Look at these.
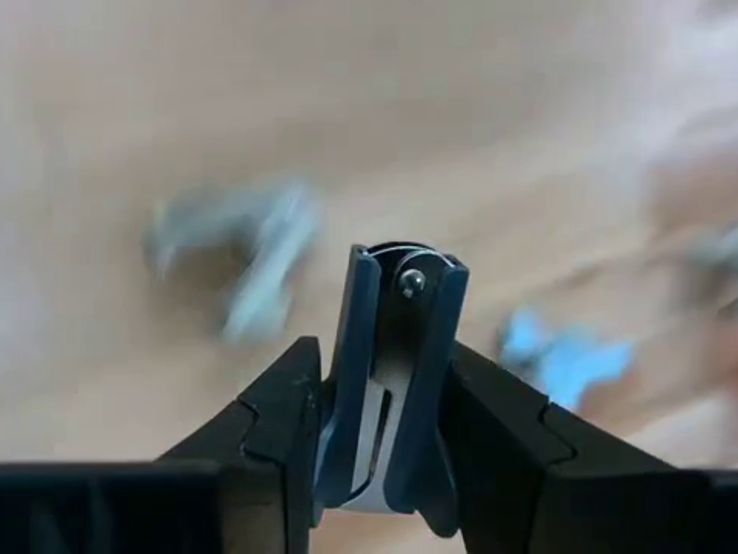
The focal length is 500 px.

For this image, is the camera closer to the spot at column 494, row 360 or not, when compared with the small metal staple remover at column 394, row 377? no
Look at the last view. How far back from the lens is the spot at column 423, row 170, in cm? The depth is 20 cm.
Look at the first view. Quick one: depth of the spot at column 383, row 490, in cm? Estimated at 9 cm.
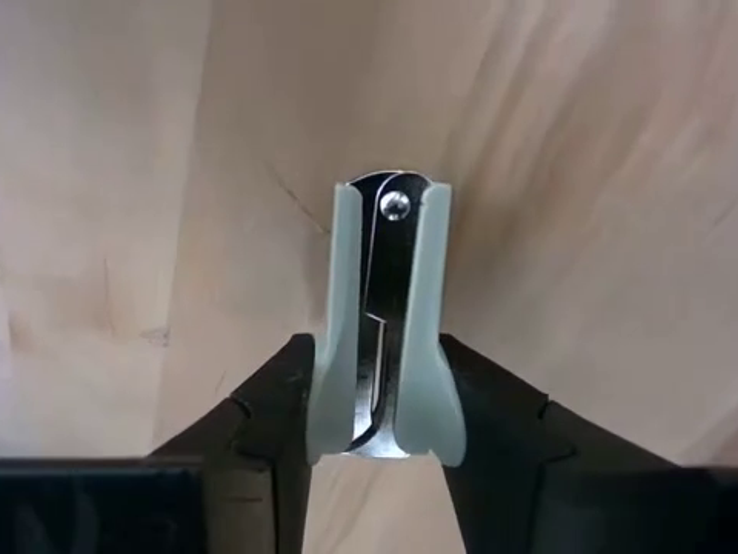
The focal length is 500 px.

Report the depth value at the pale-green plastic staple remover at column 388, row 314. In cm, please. Around 10 cm.
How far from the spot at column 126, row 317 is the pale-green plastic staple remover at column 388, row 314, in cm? They're about 7 cm apart.
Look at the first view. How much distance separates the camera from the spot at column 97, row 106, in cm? It's 15 cm away.
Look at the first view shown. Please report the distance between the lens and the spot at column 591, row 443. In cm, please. I'd say 7 cm.
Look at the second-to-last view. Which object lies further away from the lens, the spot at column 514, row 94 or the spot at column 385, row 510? The spot at column 514, row 94, it's more distant.
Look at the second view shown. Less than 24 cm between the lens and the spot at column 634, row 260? yes
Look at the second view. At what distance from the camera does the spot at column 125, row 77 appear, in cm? About 9 cm.
